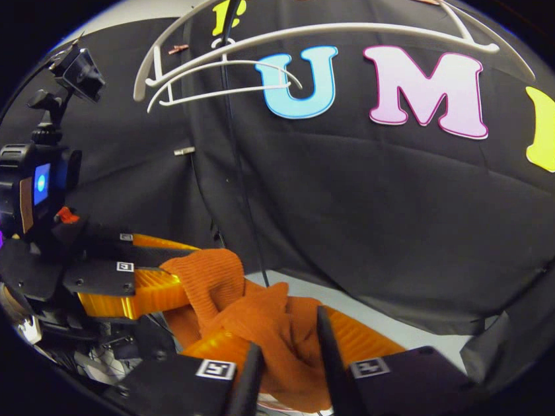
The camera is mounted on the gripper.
Prompt: Depth of pixel (406, 83) from the viewer?
Response: Approximately 0.399 metres.

Prompt: Find the depth of pixel (435, 205).
Response: Approximately 0.531 metres.

Prompt: How long would a straight line from pixel (435, 205) to pixel (243, 241) be?
Response: Approximately 1.004 metres.

Prompt: How far off is pixel (448, 151) from whoever took this picture?
Response: Approximately 0.427 metres.

Prompt: Is it more than 0.84 metres from the camera to pixel (273, 258)? Return a boolean.
Response: True

Prompt: Looking at this photo, would you say pixel (243, 241) is nearer to the camera than pixel (339, 304)? Return a boolean.
Response: False

Prompt: Distance of pixel (205, 226) from the lens?
Response: Approximately 1.194 metres.

